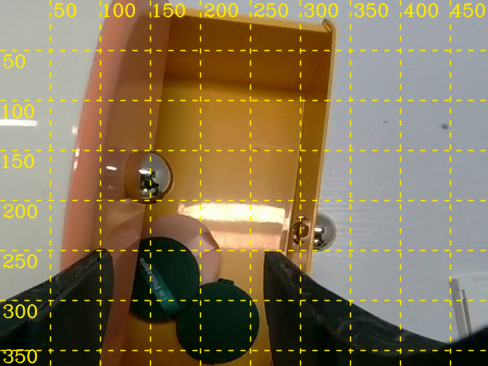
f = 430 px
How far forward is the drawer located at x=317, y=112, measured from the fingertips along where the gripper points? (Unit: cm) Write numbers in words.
Twelve centimetres

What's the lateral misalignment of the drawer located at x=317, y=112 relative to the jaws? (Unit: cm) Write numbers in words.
Seven centimetres to the right

